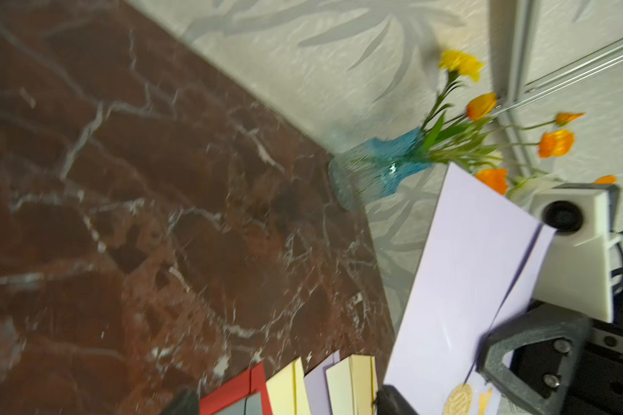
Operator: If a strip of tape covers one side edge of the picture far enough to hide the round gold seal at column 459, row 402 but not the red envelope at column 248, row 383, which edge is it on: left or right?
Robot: right
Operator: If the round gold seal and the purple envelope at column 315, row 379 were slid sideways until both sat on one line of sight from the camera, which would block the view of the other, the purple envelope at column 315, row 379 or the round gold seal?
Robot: the round gold seal
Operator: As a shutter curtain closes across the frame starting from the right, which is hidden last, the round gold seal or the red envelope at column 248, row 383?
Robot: the red envelope
